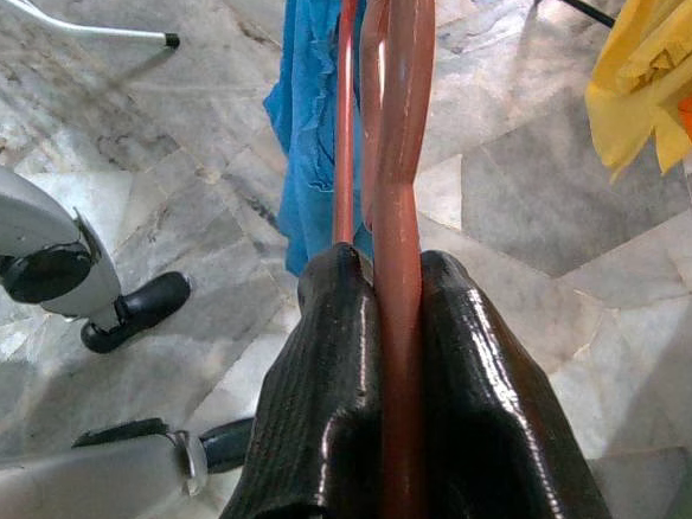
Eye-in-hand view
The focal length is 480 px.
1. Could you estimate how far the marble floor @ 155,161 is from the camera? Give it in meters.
~0.906 m
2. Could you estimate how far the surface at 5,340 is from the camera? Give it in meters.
~0.789 m
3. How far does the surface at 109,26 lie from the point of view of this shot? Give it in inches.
~40.0 in
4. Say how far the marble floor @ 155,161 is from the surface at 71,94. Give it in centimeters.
~24.2 cm
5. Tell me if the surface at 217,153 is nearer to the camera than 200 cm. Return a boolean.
True
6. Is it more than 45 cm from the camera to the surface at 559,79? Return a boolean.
True
